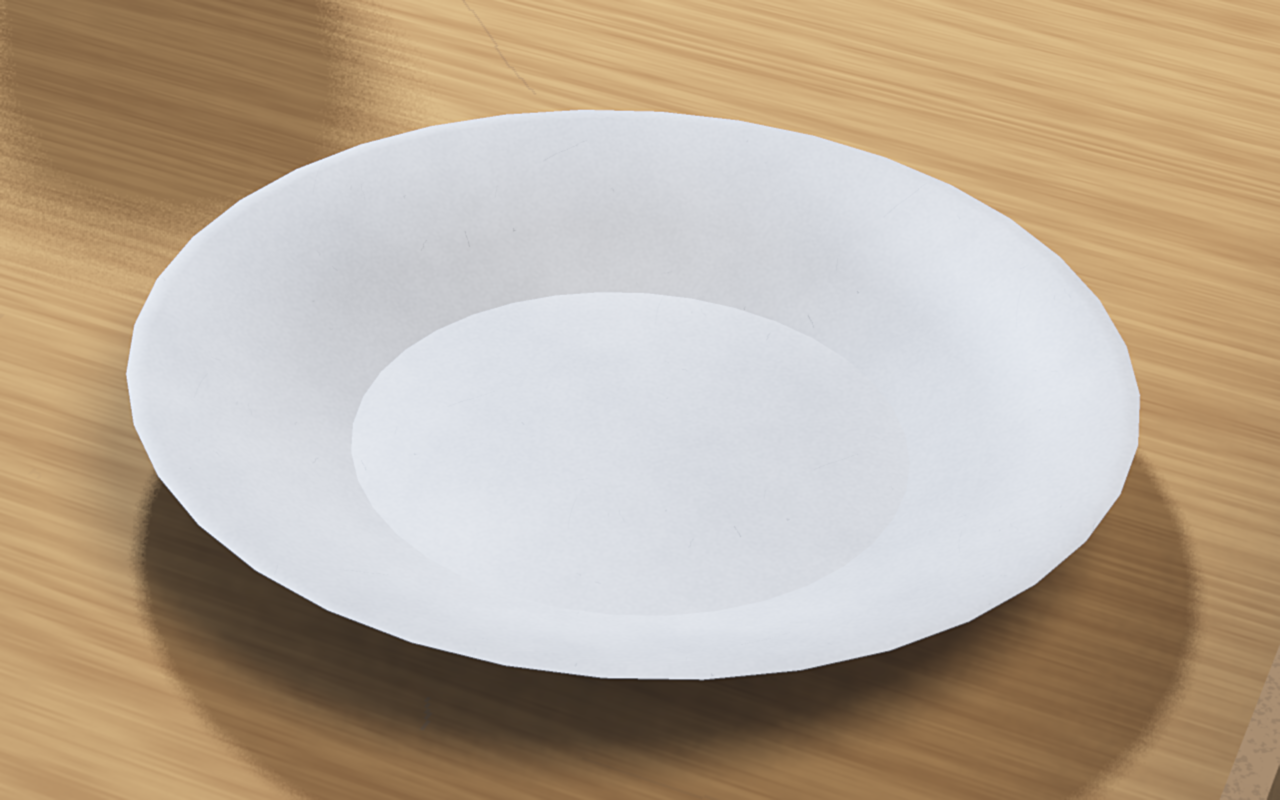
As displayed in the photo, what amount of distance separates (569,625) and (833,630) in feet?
0.133

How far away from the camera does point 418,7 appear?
2.273 feet

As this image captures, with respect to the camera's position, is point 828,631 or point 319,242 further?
point 319,242

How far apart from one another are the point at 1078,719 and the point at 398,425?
126 mm

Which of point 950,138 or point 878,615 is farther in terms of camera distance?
point 950,138

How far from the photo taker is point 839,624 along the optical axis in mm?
507

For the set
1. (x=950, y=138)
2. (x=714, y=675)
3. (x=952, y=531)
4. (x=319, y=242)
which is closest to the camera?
(x=714, y=675)

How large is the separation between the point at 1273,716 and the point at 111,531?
0.705 feet

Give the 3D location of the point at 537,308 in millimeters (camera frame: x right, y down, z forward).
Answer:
(-18, -16, 594)

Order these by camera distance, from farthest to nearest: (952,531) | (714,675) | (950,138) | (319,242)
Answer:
(950,138)
(319,242)
(952,531)
(714,675)

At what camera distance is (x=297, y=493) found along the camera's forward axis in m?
0.535

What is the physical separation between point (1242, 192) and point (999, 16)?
0.260 ft

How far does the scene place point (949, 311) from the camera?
58.4 cm

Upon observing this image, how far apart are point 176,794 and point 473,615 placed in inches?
2.06

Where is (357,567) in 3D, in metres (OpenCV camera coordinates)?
(-0.043, 0.026, 0.516)

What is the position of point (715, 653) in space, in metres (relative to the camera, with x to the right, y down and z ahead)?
(0.011, 0.037, 0.495)

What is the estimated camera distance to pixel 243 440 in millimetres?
541

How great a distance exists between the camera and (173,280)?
1.855 ft

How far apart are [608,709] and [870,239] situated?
12.5cm

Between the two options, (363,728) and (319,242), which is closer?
(363,728)

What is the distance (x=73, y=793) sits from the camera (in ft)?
1.605

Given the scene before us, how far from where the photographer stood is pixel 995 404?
0.563m

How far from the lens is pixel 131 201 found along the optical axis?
0.625 meters
